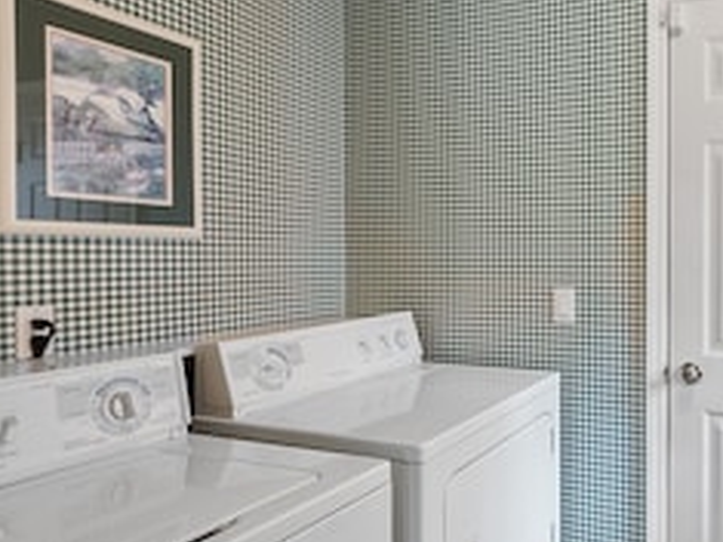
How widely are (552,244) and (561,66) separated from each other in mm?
567

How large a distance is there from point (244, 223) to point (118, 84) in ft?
1.66

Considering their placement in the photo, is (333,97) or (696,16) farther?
(333,97)

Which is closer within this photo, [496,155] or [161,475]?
[161,475]

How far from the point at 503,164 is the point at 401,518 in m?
1.20

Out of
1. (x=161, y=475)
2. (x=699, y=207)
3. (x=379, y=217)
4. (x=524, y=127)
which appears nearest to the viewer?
(x=161, y=475)

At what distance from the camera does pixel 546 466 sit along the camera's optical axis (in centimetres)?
190

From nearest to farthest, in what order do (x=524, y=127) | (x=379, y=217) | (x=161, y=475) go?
1. (x=161, y=475)
2. (x=524, y=127)
3. (x=379, y=217)

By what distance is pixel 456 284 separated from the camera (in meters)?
2.29

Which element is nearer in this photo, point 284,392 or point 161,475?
point 161,475

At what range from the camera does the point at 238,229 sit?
2.24 metres

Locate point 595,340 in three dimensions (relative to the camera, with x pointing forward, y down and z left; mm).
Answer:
(1986, 218, -738)

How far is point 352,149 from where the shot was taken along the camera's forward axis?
2565 millimetres

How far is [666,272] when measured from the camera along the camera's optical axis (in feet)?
6.00

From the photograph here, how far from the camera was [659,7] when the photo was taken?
5.99 feet

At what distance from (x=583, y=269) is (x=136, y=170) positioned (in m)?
1.23

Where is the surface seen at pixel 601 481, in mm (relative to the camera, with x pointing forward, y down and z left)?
(1996, 663, -761)

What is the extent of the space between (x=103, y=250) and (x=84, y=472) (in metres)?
0.68

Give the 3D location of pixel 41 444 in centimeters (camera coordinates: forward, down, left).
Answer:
(140, 30, 49)

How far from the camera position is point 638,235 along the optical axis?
74.6 inches

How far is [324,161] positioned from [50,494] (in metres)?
1.47

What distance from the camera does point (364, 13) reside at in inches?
99.0

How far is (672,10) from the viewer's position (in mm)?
1797
